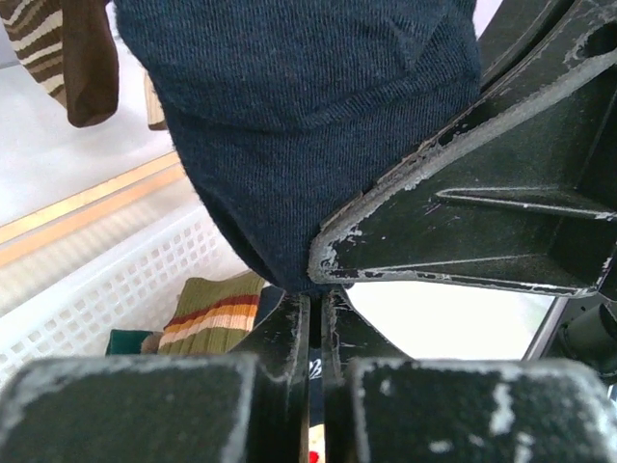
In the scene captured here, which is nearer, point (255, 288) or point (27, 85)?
point (255, 288)

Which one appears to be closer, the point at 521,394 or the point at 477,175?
the point at 521,394

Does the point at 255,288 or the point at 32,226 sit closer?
the point at 255,288

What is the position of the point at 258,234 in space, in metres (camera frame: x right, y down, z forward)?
(-0.012, 0.001, 0.105)

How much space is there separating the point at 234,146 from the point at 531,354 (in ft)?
1.51

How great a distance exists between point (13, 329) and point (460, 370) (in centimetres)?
29.8

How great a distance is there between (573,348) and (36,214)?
0.55m

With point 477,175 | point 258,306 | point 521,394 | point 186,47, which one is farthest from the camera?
point 258,306

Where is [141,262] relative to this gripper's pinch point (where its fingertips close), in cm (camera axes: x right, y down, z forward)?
(-12.9, 0.5, 16.6)

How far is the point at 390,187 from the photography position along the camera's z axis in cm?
9.6

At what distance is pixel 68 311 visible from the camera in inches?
11.14

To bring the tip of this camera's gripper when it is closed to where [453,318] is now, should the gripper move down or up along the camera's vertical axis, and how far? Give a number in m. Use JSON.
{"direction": "down", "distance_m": 0.078}

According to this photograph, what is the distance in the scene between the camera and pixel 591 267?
0.358ft

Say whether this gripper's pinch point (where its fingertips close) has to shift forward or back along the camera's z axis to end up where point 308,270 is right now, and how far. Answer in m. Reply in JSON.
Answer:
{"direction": "back", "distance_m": 0.045}

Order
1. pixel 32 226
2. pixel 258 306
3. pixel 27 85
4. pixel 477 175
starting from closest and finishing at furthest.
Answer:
1. pixel 477 175
2. pixel 258 306
3. pixel 32 226
4. pixel 27 85

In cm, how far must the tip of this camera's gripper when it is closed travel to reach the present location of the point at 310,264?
4.8

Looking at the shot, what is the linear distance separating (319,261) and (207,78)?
0.158 ft

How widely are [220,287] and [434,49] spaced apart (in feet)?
0.89

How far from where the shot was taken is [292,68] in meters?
0.08

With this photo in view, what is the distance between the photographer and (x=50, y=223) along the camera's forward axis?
38.7 centimetres

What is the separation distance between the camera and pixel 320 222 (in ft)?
0.33

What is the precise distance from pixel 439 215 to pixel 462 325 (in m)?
0.39

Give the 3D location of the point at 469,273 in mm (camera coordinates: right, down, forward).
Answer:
(43, 11, 110)

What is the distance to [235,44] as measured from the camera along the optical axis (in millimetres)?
77

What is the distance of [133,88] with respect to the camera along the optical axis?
1.894 ft

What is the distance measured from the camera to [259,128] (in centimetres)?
8.7

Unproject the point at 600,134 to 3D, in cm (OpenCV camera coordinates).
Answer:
(7.4, -2.5, 10.2)
